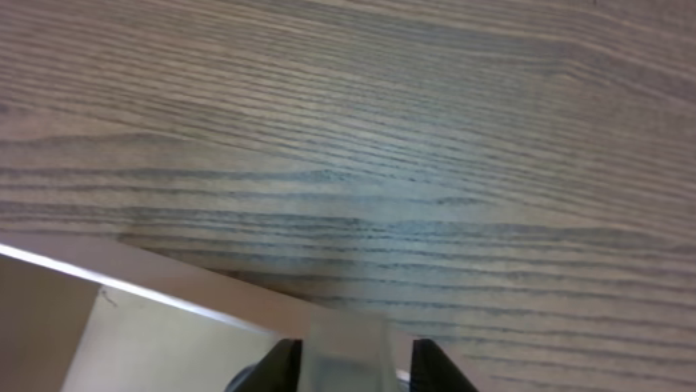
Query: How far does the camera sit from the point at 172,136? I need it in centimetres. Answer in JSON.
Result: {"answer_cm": 23.4}
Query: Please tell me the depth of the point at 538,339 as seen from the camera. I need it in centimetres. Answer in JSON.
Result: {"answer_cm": 22.6}
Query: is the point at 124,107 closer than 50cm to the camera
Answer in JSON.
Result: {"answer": true}
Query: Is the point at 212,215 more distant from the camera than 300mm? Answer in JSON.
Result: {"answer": false}
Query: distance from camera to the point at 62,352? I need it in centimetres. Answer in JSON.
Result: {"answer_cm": 20.0}
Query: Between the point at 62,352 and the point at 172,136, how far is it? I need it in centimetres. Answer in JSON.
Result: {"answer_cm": 11.8}
